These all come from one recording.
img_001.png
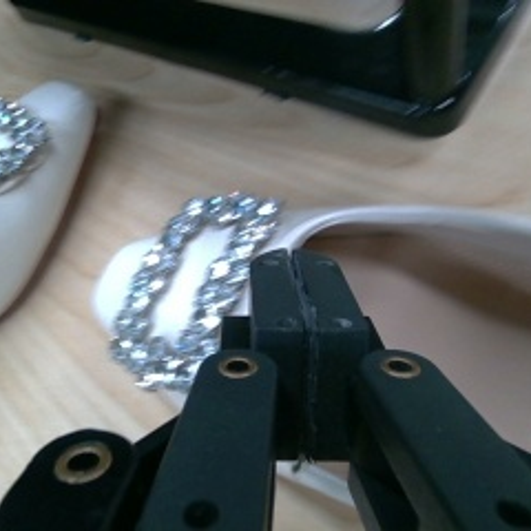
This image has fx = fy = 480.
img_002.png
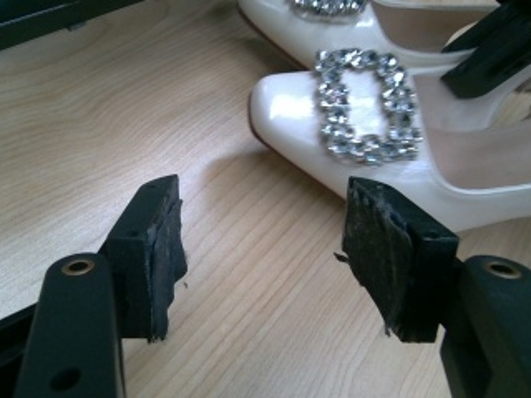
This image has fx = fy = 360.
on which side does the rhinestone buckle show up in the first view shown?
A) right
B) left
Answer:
B
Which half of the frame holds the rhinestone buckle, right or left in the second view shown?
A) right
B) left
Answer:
A
